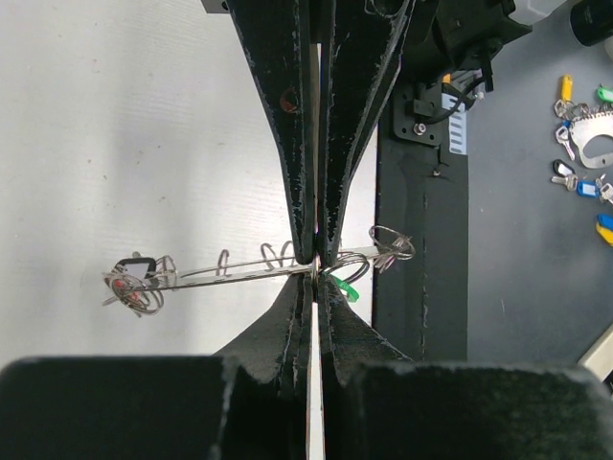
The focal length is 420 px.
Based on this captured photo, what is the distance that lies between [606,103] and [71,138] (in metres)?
0.752

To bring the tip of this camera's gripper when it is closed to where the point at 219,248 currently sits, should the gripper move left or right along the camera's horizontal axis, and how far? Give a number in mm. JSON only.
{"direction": "left", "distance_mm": 81}

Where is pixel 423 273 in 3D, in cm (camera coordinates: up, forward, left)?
(-4.9, 46.5, -13.3)

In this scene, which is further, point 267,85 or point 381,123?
point 381,123

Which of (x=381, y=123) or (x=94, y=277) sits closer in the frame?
(x=94, y=277)

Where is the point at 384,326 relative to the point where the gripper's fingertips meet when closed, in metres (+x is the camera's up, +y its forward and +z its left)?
(-0.082, 0.288, -0.079)

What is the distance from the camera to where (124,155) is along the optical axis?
0.351 meters

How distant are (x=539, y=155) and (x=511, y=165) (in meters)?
0.061

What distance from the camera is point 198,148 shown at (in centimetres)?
37.8

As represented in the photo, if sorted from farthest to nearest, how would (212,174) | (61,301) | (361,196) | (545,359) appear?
(545,359)
(361,196)
(212,174)
(61,301)

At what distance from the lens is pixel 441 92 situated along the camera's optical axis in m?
0.497

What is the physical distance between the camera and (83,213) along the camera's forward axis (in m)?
0.334

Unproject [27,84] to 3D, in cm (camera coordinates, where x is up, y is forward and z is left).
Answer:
(11.3, 32.8, 21.7)

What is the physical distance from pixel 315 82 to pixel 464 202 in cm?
43.9

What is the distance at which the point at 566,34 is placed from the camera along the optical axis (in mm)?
625

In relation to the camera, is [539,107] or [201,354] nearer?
[201,354]

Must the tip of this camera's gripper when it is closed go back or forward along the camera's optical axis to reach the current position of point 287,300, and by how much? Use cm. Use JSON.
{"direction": "back", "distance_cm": 3.5}

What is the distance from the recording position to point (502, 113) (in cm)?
54.6

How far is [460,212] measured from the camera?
0.495m

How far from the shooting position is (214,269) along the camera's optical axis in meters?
0.370

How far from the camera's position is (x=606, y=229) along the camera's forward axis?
61.2 centimetres

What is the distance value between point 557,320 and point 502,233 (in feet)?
0.503

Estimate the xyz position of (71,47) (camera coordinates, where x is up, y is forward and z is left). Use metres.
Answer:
(0.149, 0.343, 0.192)

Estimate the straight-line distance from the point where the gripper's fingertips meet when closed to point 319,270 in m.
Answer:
0.012

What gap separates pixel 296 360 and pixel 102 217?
12.30 inches

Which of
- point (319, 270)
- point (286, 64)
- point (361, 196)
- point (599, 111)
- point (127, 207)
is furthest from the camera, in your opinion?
point (599, 111)
